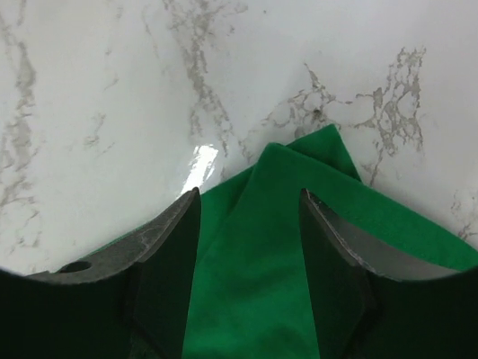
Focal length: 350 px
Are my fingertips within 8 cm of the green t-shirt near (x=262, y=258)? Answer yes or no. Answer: yes
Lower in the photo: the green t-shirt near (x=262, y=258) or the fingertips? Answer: the green t-shirt near (x=262, y=258)
